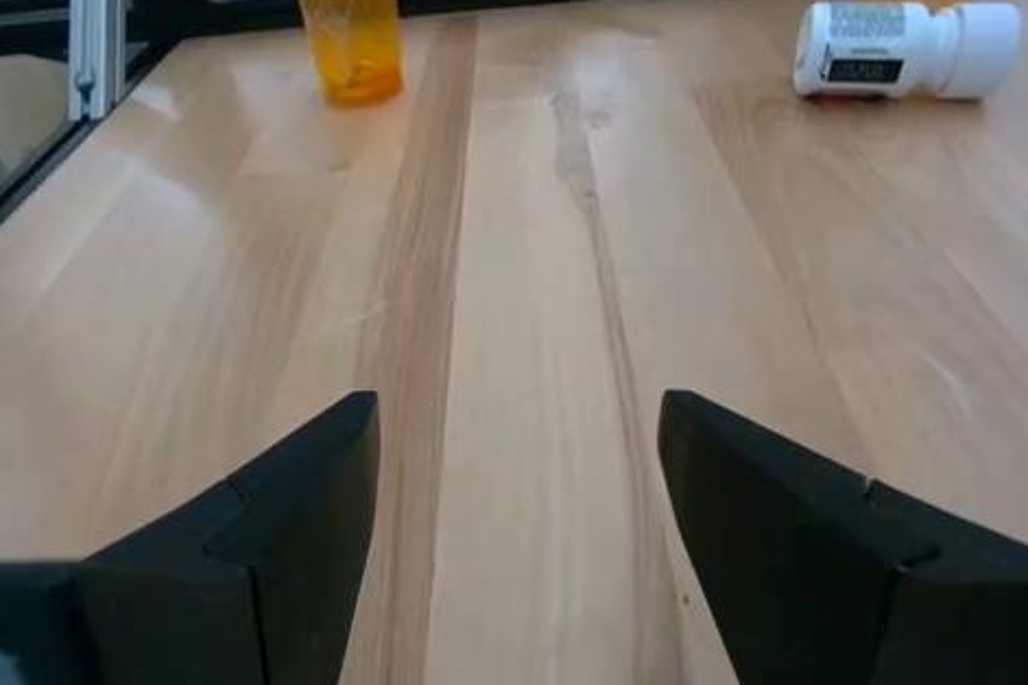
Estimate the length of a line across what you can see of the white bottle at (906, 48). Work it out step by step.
Actual span ≈ 3.2 cm
Opposite edges: (906, 3), (906, 92)
Span in pixels = 92 - 3 = 89 px
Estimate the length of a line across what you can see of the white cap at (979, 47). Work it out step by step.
Actual span ≈ 3.3 cm
Opposite edges: (979, 3), (979, 97)
Span in pixels = 97 - 3 = 94 px
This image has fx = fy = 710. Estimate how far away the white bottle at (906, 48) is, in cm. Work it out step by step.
Distance = focal length × actual span / span in pixels = 710 × 3.2 / 89 = 25.5 cm
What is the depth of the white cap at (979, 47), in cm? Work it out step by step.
Distance = focal length × actual span / span in pixels = 710 × 3.3 / 94 = 24.9 cm
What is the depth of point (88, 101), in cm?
35.6
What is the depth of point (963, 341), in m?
0.175
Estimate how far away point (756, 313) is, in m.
0.192
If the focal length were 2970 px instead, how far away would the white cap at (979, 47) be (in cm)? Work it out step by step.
Distance = focal length × actual span / span in pixels = 2970 × 3.3 / 94 = 104.3 cm
